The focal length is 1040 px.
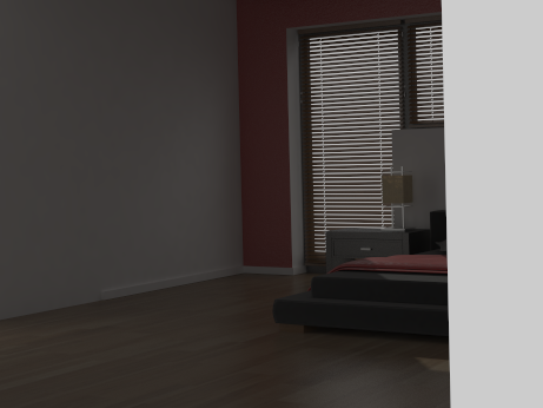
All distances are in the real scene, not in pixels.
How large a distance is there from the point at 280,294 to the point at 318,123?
6.07 feet

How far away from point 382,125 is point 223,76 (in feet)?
4.67

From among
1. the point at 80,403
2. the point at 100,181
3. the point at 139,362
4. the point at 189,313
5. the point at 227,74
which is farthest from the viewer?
the point at 227,74

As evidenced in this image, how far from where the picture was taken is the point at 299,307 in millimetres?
5961

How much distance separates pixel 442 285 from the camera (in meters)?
5.68

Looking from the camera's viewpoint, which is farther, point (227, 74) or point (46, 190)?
point (227, 74)

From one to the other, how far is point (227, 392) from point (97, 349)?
1.31 meters

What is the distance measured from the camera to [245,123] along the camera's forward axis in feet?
29.9

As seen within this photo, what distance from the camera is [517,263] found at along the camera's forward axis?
4.34 feet

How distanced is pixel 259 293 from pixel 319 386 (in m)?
3.23

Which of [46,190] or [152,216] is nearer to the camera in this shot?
[46,190]

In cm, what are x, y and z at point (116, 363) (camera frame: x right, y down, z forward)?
(-78, 79, 520)

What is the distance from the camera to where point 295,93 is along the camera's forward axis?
899 cm

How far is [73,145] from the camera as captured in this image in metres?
7.33

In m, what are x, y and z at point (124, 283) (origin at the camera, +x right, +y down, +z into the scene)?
(-1.11, 0.60, 7.81)

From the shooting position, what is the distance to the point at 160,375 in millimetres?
4892

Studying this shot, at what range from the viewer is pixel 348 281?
235 inches

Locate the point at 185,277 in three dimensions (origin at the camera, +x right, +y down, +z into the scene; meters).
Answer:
(-0.70, 0.59, 8.44)

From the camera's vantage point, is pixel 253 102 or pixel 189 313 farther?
pixel 253 102

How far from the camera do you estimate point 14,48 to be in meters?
6.83

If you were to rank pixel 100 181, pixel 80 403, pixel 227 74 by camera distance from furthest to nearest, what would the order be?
pixel 227 74
pixel 100 181
pixel 80 403

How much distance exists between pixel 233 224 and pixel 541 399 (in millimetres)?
7789

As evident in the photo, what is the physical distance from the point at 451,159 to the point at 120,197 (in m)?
6.55
